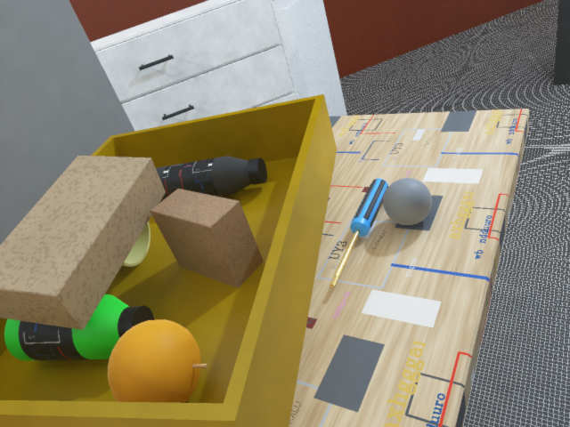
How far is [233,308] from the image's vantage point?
0.388 metres

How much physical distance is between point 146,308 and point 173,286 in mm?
67

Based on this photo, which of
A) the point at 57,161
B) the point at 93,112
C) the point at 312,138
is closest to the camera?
the point at 312,138

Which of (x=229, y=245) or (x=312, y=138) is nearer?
(x=229, y=245)

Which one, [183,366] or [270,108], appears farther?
[270,108]

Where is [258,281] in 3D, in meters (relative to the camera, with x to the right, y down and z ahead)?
(-0.024, 0.061, 0.407)

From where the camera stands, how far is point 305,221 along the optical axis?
0.389 metres

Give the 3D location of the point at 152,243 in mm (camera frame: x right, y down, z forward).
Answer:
(-148, 33, 507)

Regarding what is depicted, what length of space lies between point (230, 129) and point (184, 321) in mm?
270

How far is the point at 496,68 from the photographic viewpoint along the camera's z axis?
2.452 meters

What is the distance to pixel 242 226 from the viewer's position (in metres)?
0.397

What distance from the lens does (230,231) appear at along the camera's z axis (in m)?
0.386

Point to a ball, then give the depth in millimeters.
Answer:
[407,201], 390 millimeters

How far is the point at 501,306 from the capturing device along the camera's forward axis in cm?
123.4

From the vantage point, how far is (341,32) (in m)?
2.842

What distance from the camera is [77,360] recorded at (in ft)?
1.273

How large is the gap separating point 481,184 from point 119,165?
1.120 ft

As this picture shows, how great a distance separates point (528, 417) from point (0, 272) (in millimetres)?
1066
